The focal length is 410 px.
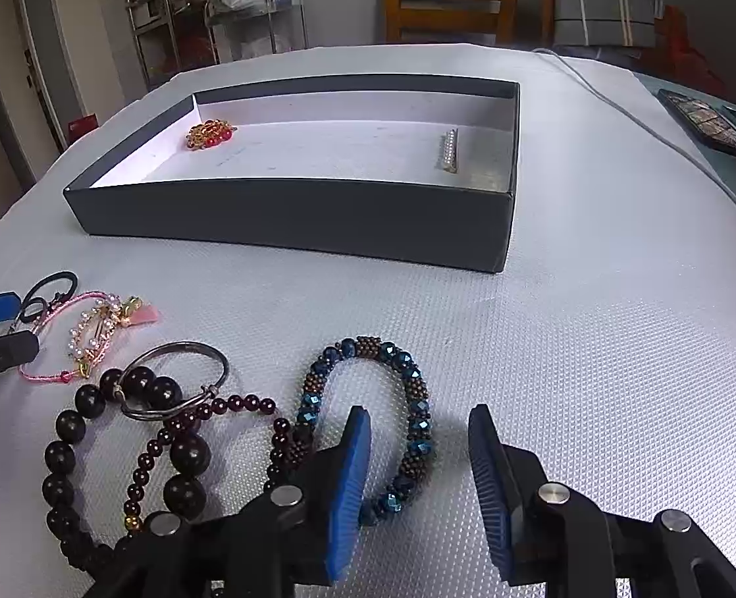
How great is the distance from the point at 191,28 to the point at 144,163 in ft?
7.912

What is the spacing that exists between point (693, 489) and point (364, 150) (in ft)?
0.868

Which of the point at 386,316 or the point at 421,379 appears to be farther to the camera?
the point at 386,316

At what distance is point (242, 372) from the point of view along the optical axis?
0.151 meters

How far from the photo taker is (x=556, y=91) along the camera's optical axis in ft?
1.150

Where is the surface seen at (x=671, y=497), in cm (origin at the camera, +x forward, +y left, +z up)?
(9.3, -9.8, -6.5)

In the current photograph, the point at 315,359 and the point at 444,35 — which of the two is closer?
the point at 315,359

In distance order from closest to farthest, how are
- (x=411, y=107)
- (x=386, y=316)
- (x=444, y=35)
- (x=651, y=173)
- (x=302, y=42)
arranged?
(x=386, y=316), (x=651, y=173), (x=411, y=107), (x=444, y=35), (x=302, y=42)

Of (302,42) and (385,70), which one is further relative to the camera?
(302,42)

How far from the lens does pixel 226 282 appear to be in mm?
189

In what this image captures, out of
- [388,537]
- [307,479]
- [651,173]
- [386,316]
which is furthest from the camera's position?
[651,173]

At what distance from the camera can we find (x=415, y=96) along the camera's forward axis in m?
0.280

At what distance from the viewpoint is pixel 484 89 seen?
10.23 inches

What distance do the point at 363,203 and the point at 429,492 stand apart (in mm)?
113

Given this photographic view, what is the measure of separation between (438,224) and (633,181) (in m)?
0.168

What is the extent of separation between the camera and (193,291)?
0.188 metres

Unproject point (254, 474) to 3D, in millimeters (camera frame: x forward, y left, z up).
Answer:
(121, 39, -57)

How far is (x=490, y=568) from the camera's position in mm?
92

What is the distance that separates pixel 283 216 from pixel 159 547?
152 mm

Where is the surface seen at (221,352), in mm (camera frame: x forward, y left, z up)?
(160, 61, -21)

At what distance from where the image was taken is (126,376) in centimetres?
14.1

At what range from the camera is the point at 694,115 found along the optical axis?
30.2 centimetres

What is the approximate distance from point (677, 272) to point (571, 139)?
5.98 inches
